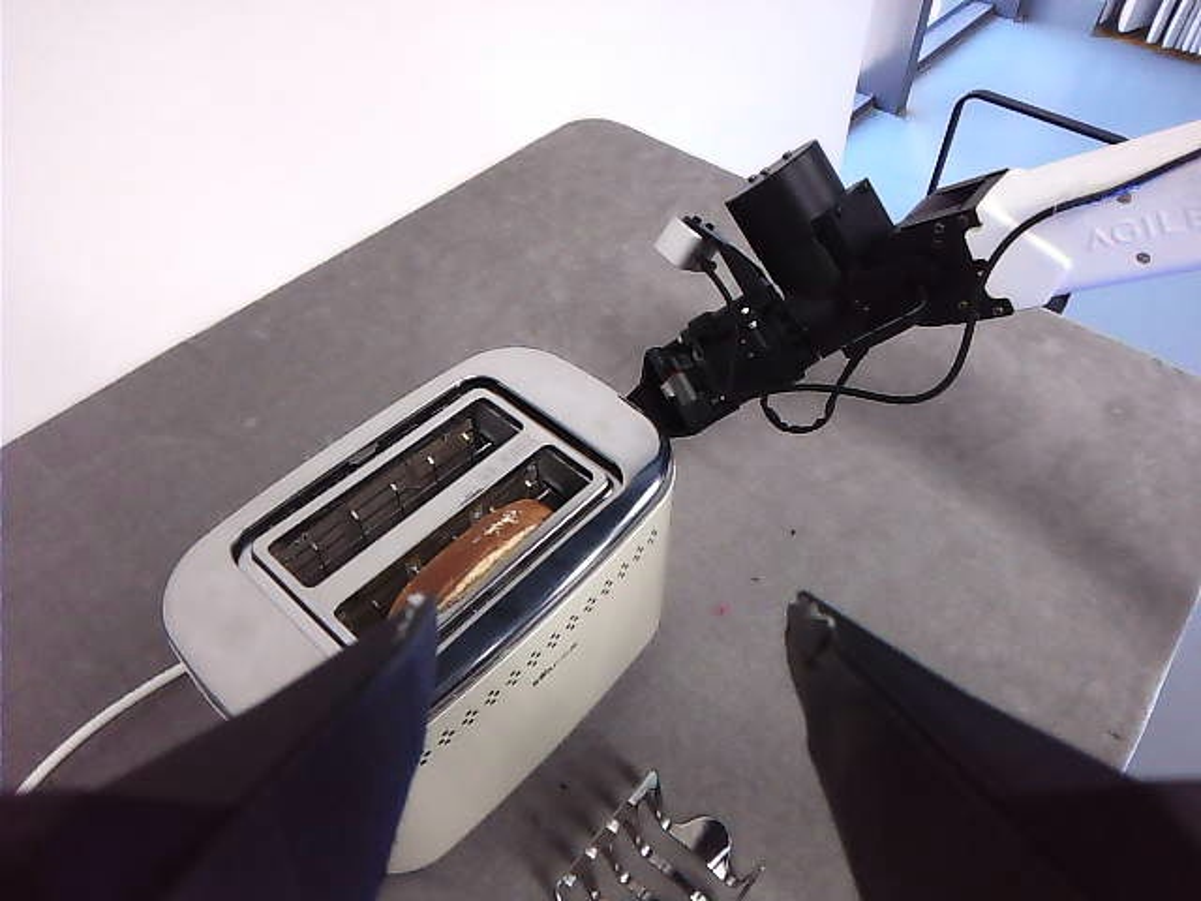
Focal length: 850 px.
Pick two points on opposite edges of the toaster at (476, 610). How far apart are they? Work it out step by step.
Physical size ≈ 21.7 cm
Opposite edges: (321, 450), (581, 718)
Apparent size = √((581 - 321)² + (718 - 450)²) = 373 px
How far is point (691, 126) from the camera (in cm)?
129.5
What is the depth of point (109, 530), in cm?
64.4
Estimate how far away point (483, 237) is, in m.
0.887
